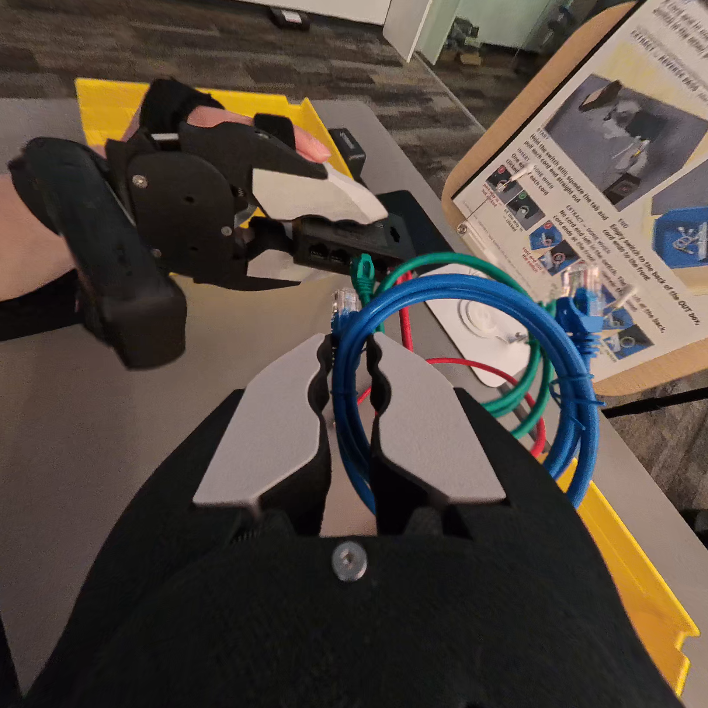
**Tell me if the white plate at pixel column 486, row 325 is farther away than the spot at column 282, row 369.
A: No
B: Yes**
B

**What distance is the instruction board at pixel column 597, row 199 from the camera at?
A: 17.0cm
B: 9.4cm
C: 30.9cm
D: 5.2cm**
C

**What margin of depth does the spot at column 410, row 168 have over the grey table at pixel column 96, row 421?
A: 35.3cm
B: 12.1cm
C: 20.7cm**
A

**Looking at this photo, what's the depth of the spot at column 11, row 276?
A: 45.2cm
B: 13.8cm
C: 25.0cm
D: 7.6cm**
C

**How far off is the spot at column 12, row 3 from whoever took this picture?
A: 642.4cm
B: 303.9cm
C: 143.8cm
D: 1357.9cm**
C

